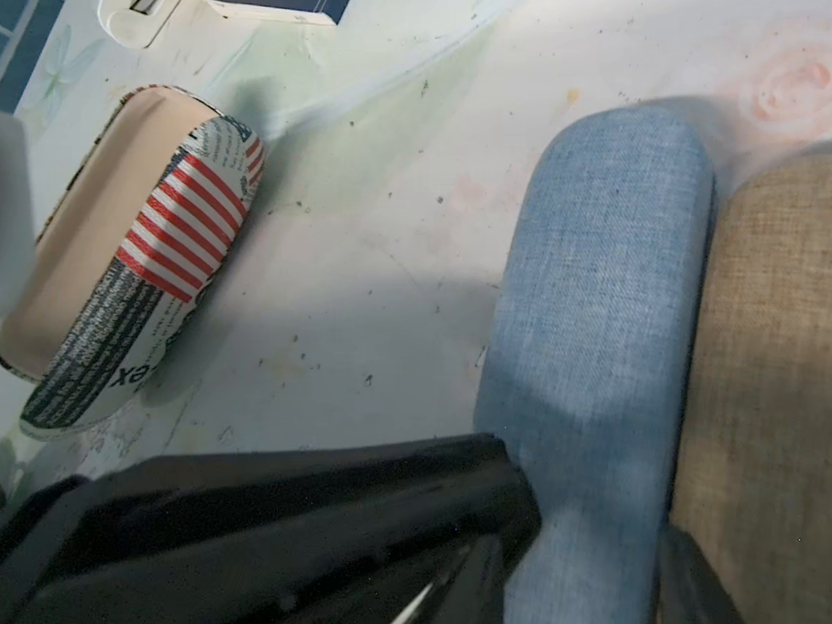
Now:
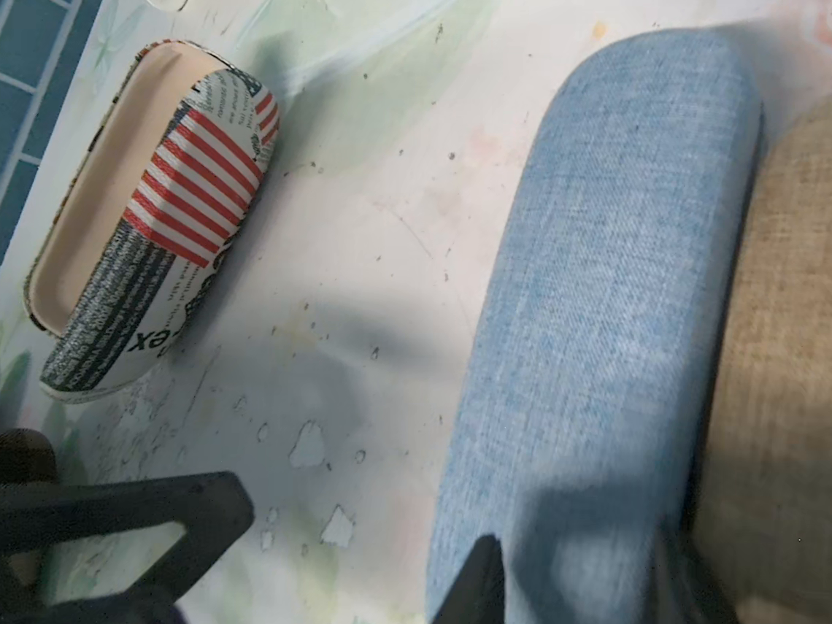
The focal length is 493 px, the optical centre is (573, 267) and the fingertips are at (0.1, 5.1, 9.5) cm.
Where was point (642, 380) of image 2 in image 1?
[635, 396]
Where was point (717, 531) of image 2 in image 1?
[694, 508]
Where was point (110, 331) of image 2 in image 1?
[96, 367]
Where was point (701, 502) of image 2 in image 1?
[679, 485]
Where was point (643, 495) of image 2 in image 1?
[641, 488]
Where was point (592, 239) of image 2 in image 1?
[587, 284]
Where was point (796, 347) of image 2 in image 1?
[752, 360]
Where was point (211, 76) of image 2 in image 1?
[207, 124]
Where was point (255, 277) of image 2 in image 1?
[239, 311]
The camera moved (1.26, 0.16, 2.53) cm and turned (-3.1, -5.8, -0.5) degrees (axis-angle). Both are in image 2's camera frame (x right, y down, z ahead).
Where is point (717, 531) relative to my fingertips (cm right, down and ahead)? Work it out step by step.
In image 1: (694, 508)
Lens distortion: small
Corrected for the turn = (694, 508) rotated by (3.1, 5.8, 0.5) degrees = (743, 484)
Parallax in y = 484 - 531 = -47 px
Pixels from centre = 484 - 267 = 217 px
Depth = (focal length · move down - pixels from centre · move ahead) / parallax = (493 · 0.16 - 217 · 2.53) / (-47) = (78.88 - 549.01) / (-47) = -470.13 / (-47) = 10.0 cm
Right of the camera ≈ 2.9 cm
Down from the camera ≈ 5.0 cm
From the fingertips = (right, down, depth) - fingertips = (2.9, 5.0, 10.0) - (0.1, 5.1, 9.5) = (2.8, -0.1, 0.5) cm
Between the fingers? maybe
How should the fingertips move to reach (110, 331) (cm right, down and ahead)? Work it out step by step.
In image 1: (96, 367)
Lens distortion: small
Corrected for the turn = (96, 367) rotated by (3.1, 5.8, 0.5) degrees = (187, 329)
Parallax in x = 187 - 110 = 77 px
Pixels from centre = 187 - 573 = -386 px
Depth = (focal length · move right - pixels from centre · move ahead) / parallax = (493 · 1.26 - (-386) · 2.53) / 77 = (621.18 - (-976.58)) / 77 = 1597.76 / 77 = 20.8 cm
Right of the camera ≈ -19.6 cm
Down from the camera ≈ 2.5 cm
From the fingertips = (right, down, depth) - fingertips = (-19.6, 2.5, 20.8) - (0.1, 5.1, 9.5) = (-19.7, -2.6, 11.3) cm
Between the fingers? no
